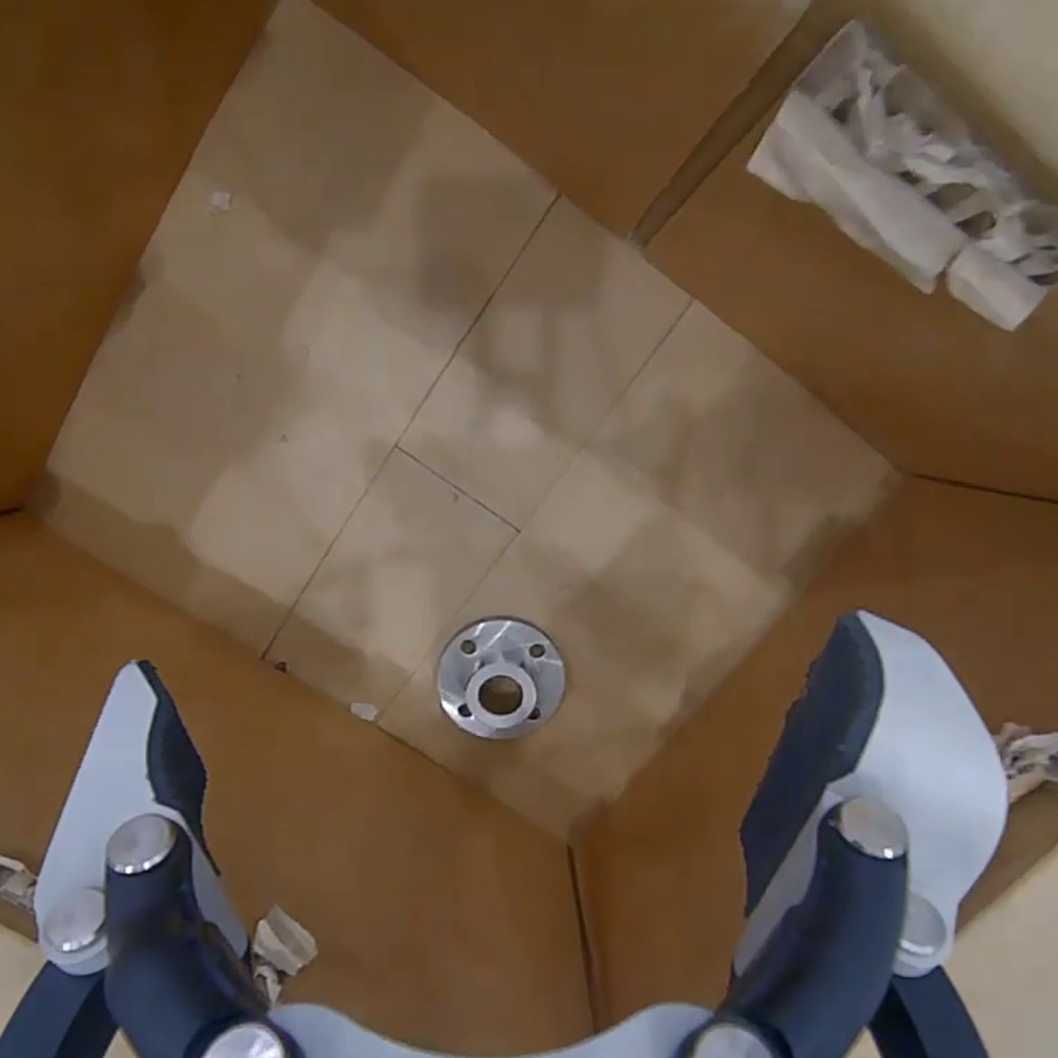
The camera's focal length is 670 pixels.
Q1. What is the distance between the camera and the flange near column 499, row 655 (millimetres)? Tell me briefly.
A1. From the lens, the flange near column 499, row 655 is about 295 mm away.

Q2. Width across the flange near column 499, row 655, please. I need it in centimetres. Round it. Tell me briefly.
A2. The flange near column 499, row 655 has a width of 6 cm.

